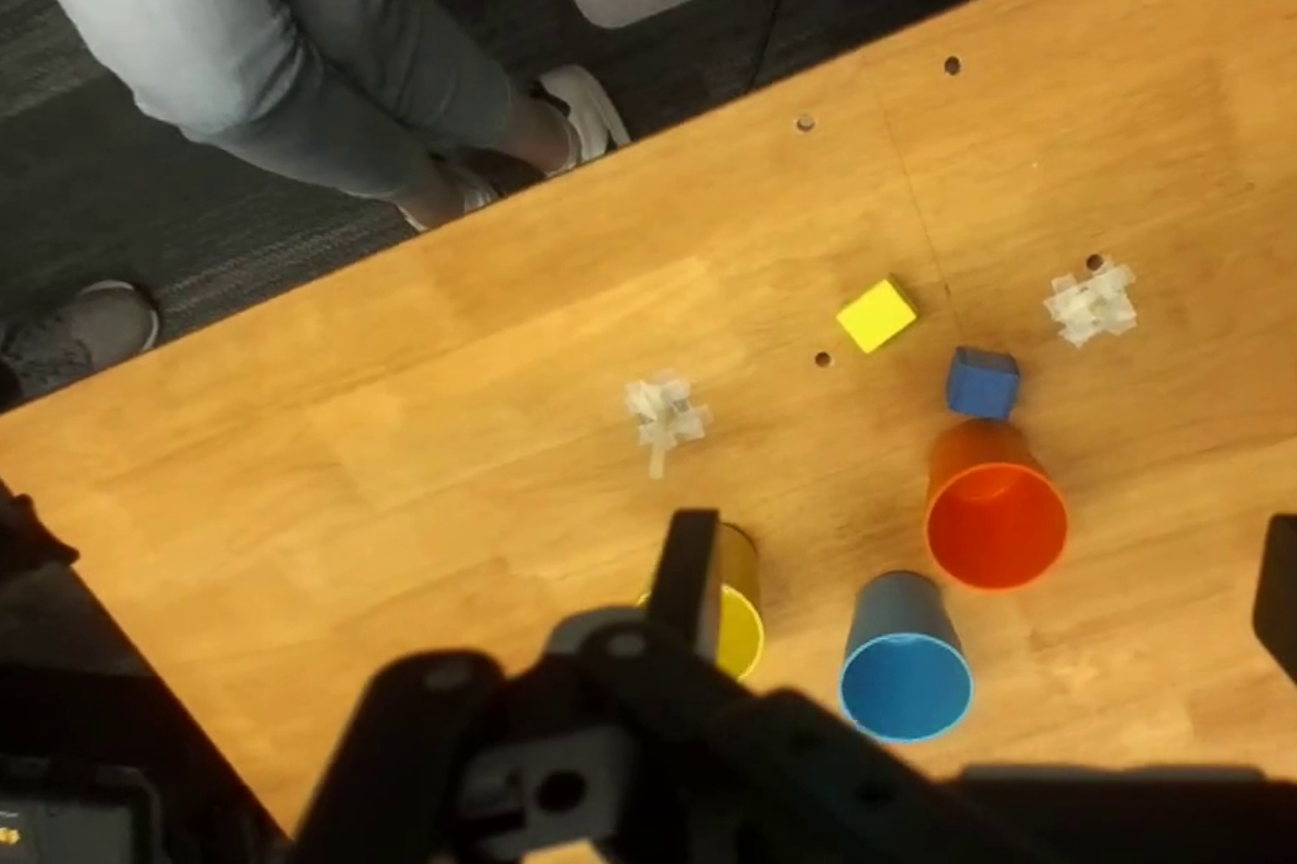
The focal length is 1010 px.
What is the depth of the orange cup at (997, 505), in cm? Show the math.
Physical size ≈ 9.5 cm
Opposite edges: (990, 590), (1004, 425)
Apparent size = √((1004 - 990)² + (590 - 425)²) = 166 px
Depth = focal length × physical size / apparent size = 1010 × 9.5 / 166 = 57.8 cm
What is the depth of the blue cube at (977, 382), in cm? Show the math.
Physical size ≈ 3.9 cm
Opposite edges: (947, 378), (1018, 389)
Apparent size = √((1018 - 947)² + (389 - 378)²) = 72 px
Depth = focal length × physical size / apparent size = 1010 × 3.9 / 72 = 54.7 cm
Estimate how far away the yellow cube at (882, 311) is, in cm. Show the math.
Physical size ≈ 3.6 cm
Opposite edges: (850, 335), (904, 295)
Apparent size = √((904 - 850)² + (335 - 295)²) = 67 px
Depth = focal length × physical size / apparent size = 1010 × 3.6 / 67 = 54.3 cm
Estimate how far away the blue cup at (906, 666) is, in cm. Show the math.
Physical size ≈ 10.1 cm
Opposite edges: (906, 572), (906, 742)
Apparent size = 742 - 572 = 170 px
Depth = focal length × physical size / apparent size = 1010 × 10.1 / 170 = 60.0 cm
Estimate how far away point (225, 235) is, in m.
1.47
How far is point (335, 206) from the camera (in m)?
1.44
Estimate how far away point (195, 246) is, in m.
1.48
